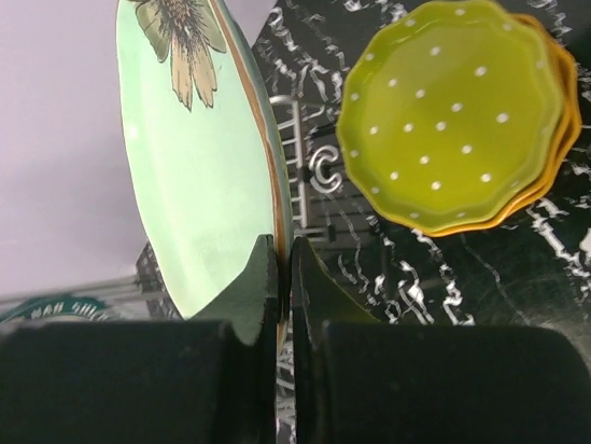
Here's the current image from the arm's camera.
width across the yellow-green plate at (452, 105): 19.1cm.
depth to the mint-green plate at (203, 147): 19.7cm.
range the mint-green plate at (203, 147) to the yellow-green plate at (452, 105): 25.0cm.
